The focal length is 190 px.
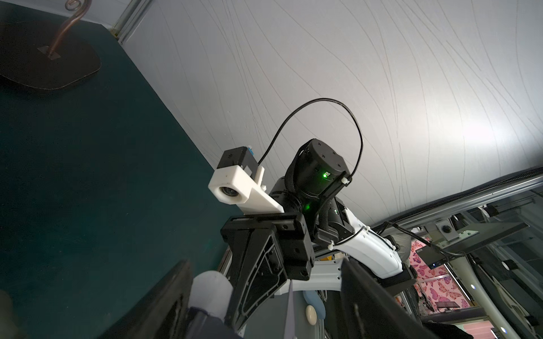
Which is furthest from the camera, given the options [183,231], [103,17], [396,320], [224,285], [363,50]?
[103,17]

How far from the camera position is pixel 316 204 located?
0.879ft

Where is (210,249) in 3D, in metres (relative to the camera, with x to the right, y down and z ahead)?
(-0.159, 0.223, 0.528)

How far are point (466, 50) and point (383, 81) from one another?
7.42 inches

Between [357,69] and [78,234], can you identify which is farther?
[357,69]

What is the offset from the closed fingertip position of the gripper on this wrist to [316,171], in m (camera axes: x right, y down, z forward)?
(0.063, -0.041, 0.153)

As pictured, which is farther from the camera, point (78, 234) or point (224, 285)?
point (78, 234)

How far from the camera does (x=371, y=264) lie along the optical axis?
36.4 centimetres

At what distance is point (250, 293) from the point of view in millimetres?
180

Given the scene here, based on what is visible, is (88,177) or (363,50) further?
(363,50)

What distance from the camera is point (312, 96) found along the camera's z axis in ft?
1.924

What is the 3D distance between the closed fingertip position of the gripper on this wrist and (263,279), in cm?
11.8

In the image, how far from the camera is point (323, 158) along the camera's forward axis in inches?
9.64

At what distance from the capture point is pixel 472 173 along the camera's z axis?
1.894 ft

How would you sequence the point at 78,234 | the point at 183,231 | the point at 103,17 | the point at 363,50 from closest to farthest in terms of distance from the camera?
the point at 78,234
the point at 183,231
the point at 363,50
the point at 103,17

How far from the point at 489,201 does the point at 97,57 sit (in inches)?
45.32

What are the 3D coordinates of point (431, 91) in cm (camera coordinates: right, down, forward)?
(45.0, -18.6, 52.2)

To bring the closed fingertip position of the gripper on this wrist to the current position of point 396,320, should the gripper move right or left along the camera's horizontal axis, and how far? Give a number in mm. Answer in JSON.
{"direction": "right", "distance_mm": 40}

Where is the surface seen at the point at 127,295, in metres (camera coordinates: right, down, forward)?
(-0.249, 0.220, 0.338)

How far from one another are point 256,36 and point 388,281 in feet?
2.146

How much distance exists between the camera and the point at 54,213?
308 mm

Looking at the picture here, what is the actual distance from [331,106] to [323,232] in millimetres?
418

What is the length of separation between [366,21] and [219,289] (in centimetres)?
63.3

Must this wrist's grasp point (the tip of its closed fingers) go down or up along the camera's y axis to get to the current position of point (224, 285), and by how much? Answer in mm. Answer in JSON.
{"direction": "down", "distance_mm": 40}

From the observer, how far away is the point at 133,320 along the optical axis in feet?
0.200

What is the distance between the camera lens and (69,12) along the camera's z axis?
48.5 cm

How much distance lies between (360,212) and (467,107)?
16.30 inches
